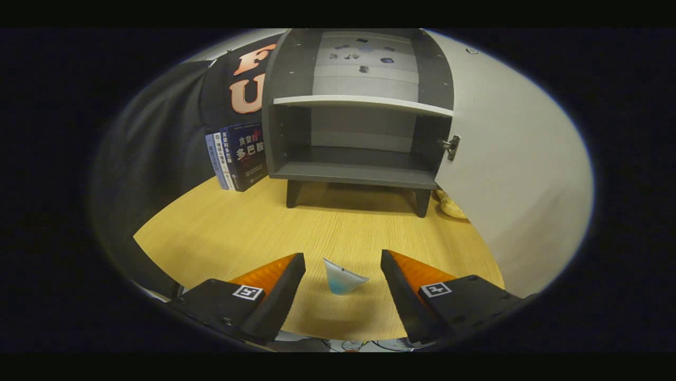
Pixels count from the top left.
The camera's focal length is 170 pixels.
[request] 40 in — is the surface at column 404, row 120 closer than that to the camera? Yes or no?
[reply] Yes.
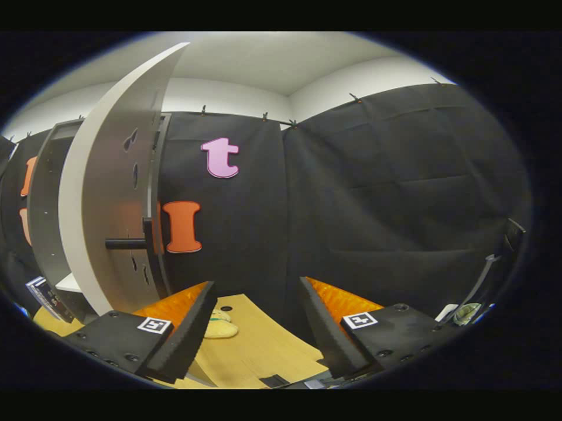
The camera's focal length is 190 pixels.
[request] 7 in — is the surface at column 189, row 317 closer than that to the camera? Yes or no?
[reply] Yes.
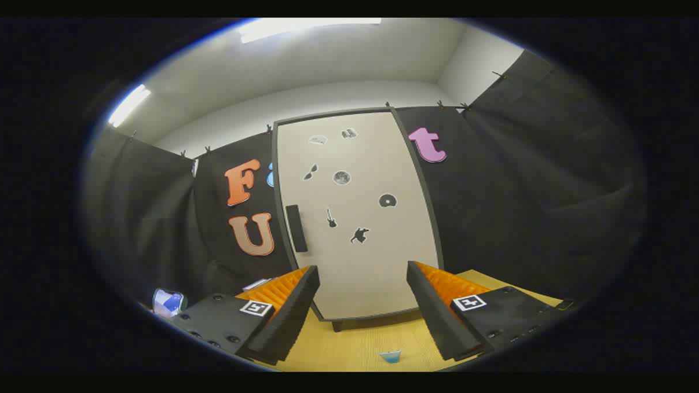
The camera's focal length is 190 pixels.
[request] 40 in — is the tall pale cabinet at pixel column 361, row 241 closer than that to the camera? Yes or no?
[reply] Yes.
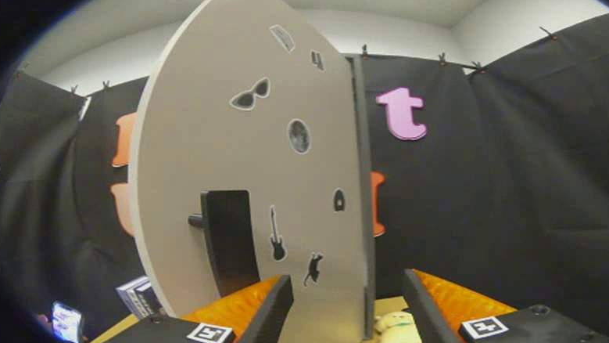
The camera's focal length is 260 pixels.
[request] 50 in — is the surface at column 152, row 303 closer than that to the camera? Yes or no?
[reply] Yes.
